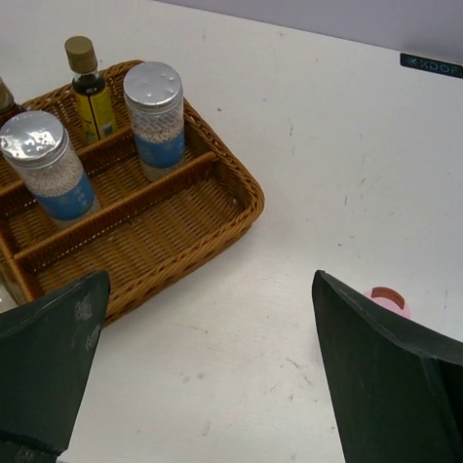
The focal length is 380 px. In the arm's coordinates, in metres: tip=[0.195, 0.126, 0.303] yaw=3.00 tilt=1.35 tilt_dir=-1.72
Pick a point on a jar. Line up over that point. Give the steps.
Jar: at (152, 85)
Spot straight below the gripper: (207, 377)
Gap right in the image ≈ -0.061 m
Gap up in the image ≈ 0.250 m
Image right, in the arm's axes = (cos(yaw), sin(yaw)) = (cos(3.00), sin(3.00)) = (-0.990, 0.141)
Image up, in the arm's axes = (-sin(yaw), cos(yaw)) = (-0.141, -0.990)
Move = gap right × image right + gap up × image up = -0.061 × (-0.990, 0.141) + 0.250 × (-0.141, -0.990) = (0.025, -0.256) m
New position = tip + move = (0.195, 0.126) + (0.025, -0.256) = (0.220, -0.130) m
Distance to move = √(0.025² + (-0.256)²) = 0.257 m
Lined up before moving (within 0.02 m)? 0.257 ≥ 0.02, so no
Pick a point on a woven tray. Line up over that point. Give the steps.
Woven tray: at (154, 231)
Spot straight below the gripper: (207, 377)
Gap right in the image ≈ -0.070 m
Gap up in the image ≈ 0.168 m
Image right, in the arm's axes = (cos(yaw), sin(yaw)) = (cos(3.00), sin(3.00)) = (-0.990, 0.141)
Image up, in the arm's axes = (-sin(yaw), cos(yaw)) = (-0.141, -0.990)
Move = gap right × image right + gap up × image up = -0.070 × (-0.990, 0.141) + 0.168 × (-0.141, -0.990) = (0.046, -0.176) m
New position = tip + move = (0.195, 0.126) + (0.046, -0.176) = (0.241, -0.050) m
Distance to move = √(0.046² + (-0.176)²) = 0.182 m
Lined up before moving (within 0.02 m)? 0.182 ≥ 0.02, so no
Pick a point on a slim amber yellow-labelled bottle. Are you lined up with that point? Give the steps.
Slim amber yellow-labelled bottle: at (92, 93)
Spot straight below the gripper: (207, 377)
Gap right in the image ≈ -0.137 m
Gap up in the image ≈ 0.283 m
Image right, in the arm's axes = (cos(yaw), sin(yaw)) = (cos(3.00), sin(3.00)) = (-0.990, 0.141)
Image up, in the arm's axes = (-sin(yaw), cos(yaw)) = (-0.141, -0.990)
Move = gap right × image right + gap up × image up = -0.137 × (-0.990, 0.141) + 0.283 × (-0.141, -0.990) = (0.096, -0.299) m
New position = tip + move = (0.195, 0.126) + (0.096, -0.299) = (0.291, -0.173) m
Distance to move = √(0.096² + (-0.299)²) = 0.314 m
Lined up (within 0.02 m)? 0.314 ≥ 0.02, so no
